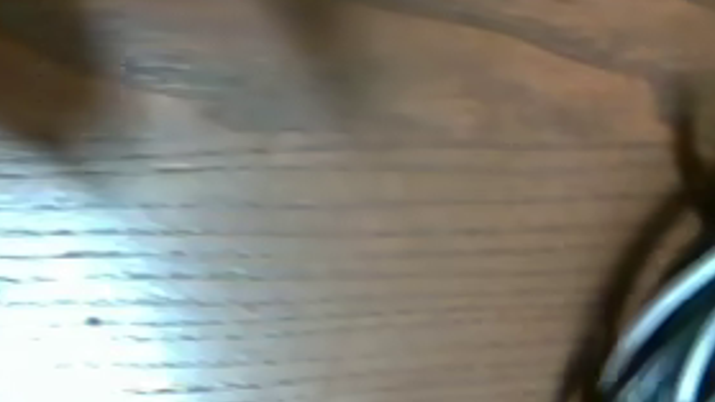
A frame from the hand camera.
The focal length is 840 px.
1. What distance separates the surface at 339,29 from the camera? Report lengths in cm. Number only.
12.2
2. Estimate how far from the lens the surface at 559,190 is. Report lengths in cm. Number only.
15.1
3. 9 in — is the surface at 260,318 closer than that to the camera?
Yes
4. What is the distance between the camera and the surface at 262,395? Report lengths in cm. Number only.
14.6
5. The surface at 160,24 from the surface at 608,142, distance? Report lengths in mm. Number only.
83
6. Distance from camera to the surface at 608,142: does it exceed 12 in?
No
